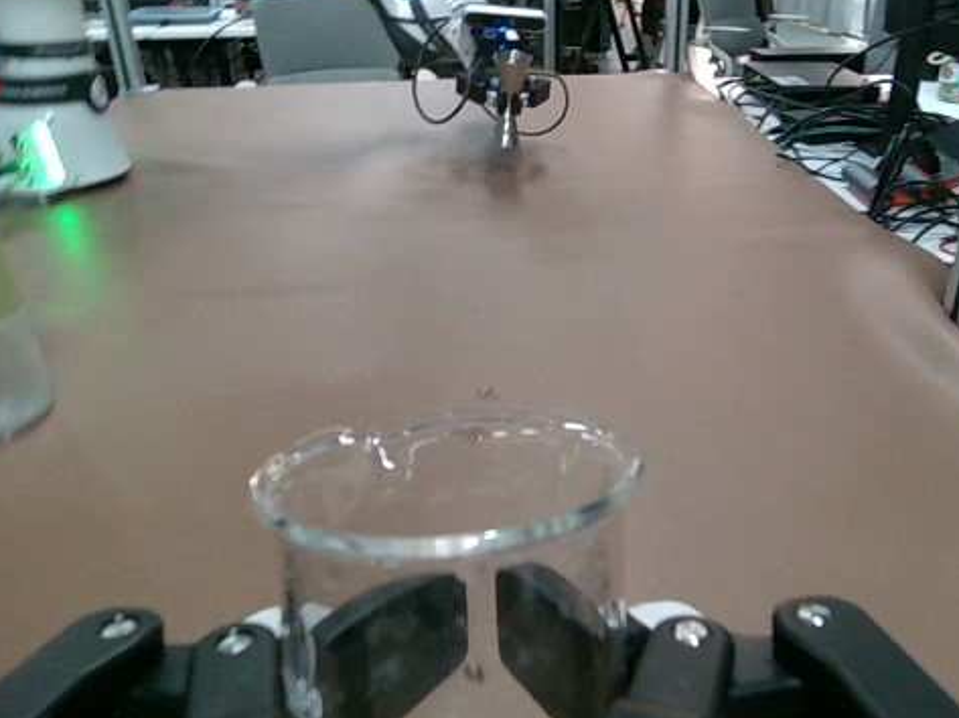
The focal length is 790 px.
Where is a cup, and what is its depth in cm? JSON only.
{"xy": [455, 542], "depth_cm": 10.1}
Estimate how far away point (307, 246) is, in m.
0.86
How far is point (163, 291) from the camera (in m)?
0.76
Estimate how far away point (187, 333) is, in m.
0.69
